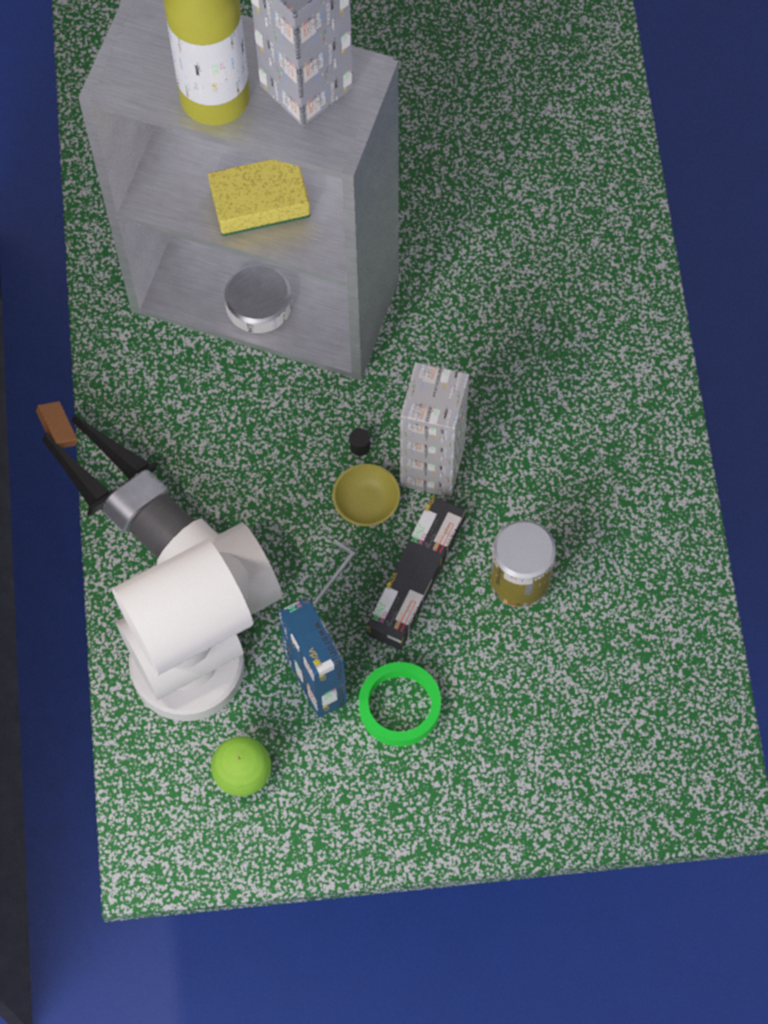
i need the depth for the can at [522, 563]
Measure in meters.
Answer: 2.62
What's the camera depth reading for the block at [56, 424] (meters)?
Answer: 2.72
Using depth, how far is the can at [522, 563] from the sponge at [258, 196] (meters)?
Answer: 0.53
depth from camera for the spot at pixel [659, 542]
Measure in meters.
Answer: 2.75
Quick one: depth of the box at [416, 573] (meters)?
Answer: 2.69
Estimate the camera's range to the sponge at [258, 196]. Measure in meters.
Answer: 2.60
